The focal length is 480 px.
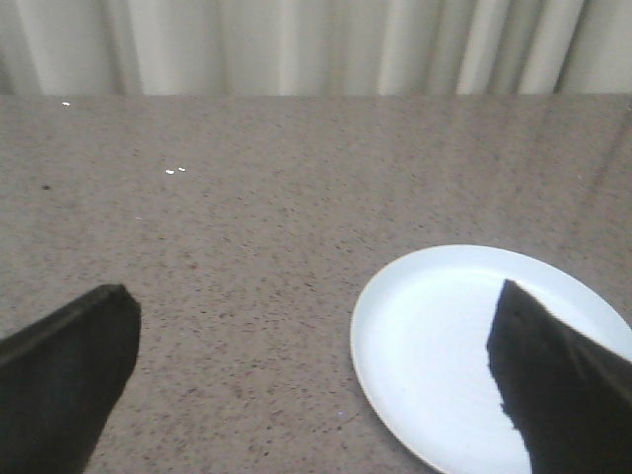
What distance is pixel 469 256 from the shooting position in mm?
378

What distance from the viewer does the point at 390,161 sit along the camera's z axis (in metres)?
0.513

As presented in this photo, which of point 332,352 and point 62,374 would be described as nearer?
point 62,374

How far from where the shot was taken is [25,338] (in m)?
0.075

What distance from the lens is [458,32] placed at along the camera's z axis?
0.616 m

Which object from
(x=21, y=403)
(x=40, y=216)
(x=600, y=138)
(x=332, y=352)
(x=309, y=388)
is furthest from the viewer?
(x=600, y=138)

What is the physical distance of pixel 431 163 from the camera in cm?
51.2

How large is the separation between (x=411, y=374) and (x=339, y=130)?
0.325 meters

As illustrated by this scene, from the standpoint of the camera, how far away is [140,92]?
65.1 cm

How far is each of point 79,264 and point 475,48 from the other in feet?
1.694

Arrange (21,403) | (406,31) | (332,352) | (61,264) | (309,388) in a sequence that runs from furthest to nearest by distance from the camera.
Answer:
(406,31)
(61,264)
(332,352)
(309,388)
(21,403)

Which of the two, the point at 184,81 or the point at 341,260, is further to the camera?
the point at 184,81

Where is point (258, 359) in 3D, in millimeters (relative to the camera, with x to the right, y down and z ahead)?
(-39, 95, 320)

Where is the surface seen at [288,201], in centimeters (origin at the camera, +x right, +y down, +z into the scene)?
(-2.6, -1.2, 45.4)

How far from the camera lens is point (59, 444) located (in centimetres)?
7.9

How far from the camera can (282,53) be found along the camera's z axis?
609mm

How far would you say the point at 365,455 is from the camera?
272 millimetres

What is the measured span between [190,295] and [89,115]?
0.339 metres

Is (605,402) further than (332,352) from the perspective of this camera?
No

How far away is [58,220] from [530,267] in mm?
394

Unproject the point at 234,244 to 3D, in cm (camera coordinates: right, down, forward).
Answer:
(-6.9, 2.5, 40.7)

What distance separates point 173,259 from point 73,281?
0.242 feet

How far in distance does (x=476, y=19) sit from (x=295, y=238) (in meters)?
0.384
